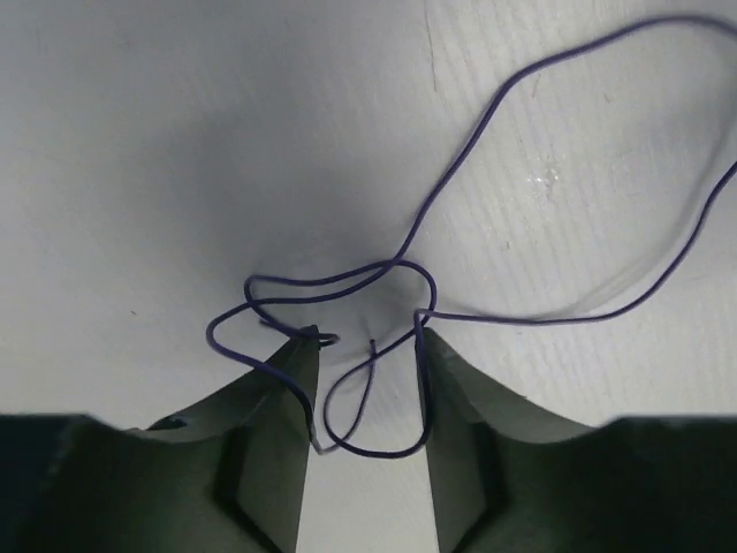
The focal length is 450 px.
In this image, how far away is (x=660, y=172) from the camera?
0.131m

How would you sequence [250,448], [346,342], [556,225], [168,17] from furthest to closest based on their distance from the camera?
[346,342], [556,225], [168,17], [250,448]

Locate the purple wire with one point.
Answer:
(393, 266)

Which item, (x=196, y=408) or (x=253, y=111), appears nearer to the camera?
(x=196, y=408)

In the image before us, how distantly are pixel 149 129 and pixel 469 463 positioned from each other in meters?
0.117

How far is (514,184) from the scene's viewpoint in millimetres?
133

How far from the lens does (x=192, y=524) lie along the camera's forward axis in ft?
0.176

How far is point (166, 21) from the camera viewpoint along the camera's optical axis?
11.2 centimetres

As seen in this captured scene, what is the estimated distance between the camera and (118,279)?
14.6 centimetres

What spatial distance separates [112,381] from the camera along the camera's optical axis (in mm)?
167

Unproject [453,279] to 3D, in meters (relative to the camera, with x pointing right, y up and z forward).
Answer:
(0.027, 0.001, 0.147)

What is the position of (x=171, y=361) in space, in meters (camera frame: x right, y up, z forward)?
(-0.072, -0.028, 0.162)

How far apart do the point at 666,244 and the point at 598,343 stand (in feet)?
0.133

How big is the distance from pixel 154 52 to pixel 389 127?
2.50 inches

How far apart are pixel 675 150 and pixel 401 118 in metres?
0.080

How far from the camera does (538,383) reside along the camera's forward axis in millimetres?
169

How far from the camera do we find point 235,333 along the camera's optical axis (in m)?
0.157

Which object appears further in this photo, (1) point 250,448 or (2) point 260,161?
(2) point 260,161
